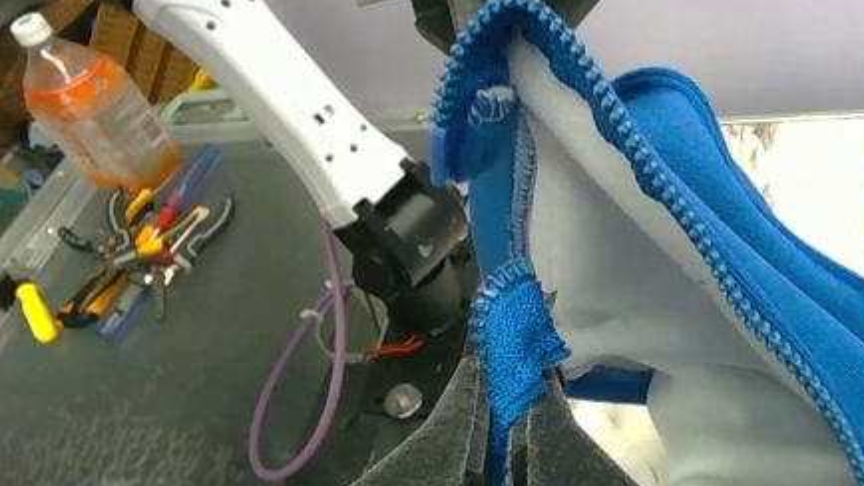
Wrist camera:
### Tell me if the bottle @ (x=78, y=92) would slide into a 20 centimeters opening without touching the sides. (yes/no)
Yes.

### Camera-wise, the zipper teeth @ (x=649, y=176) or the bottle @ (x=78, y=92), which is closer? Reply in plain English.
Of the two, the zipper teeth @ (x=649, y=176) and the bottle @ (x=78, y=92), the one nearest the camera is the zipper teeth.

